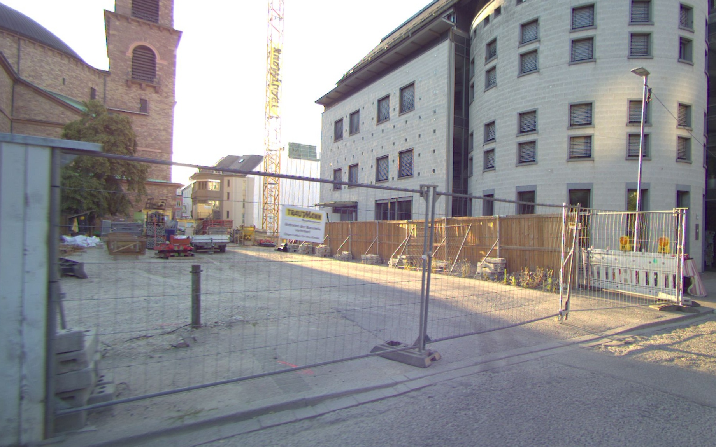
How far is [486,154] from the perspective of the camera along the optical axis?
17667mm

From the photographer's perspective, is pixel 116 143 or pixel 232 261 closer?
pixel 232 261

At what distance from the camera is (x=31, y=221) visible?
8.44 feet

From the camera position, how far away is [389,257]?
16.5 m

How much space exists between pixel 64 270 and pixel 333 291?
291 inches

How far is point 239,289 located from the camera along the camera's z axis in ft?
27.8

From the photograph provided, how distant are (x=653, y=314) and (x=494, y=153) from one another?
10869 mm

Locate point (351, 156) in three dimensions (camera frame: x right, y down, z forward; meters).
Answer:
(-0.44, -4.52, 27.03)

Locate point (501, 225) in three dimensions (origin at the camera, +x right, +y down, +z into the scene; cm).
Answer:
(462, 5, 1225)

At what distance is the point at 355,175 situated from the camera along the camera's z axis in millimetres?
26441

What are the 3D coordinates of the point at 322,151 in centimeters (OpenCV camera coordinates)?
(-282, -565, 3116)

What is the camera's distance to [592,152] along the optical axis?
47.1ft

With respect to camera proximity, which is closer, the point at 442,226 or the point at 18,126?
the point at 442,226

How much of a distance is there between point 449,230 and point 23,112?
48120mm

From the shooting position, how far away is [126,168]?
116 feet

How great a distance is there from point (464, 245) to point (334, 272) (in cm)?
510

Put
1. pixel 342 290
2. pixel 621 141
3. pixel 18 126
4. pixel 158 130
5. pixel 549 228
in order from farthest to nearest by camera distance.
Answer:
pixel 158 130, pixel 18 126, pixel 621 141, pixel 549 228, pixel 342 290

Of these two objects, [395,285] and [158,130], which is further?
[158,130]

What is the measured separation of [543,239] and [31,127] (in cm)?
5107

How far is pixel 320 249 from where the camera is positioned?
2256 centimetres

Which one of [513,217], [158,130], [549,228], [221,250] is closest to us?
[549,228]

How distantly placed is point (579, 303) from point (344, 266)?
7.59m

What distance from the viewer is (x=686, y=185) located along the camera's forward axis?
14.5 metres
